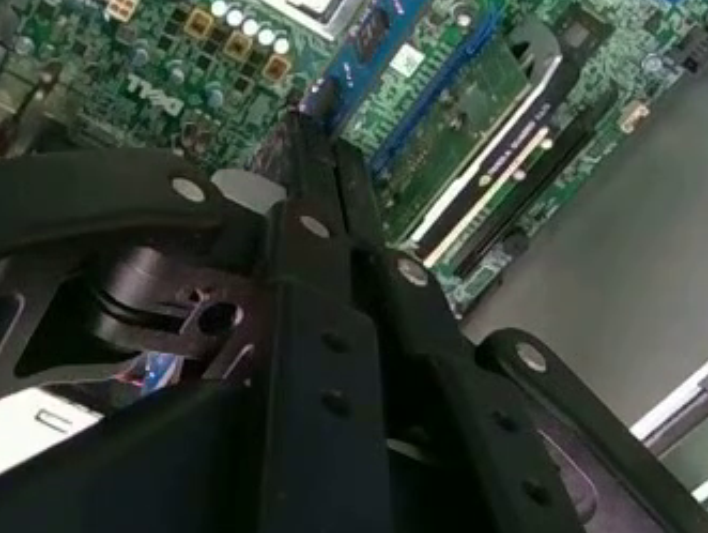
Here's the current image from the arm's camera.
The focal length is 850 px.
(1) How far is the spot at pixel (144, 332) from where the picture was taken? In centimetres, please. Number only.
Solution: 11.2
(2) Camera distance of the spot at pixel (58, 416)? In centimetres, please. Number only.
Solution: 24.6
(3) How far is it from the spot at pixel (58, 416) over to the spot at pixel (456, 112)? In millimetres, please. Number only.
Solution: 177
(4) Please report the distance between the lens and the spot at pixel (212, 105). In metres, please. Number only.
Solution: 0.352
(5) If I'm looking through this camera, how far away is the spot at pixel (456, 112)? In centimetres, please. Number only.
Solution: 31.9
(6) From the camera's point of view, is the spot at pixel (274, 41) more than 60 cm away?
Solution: no
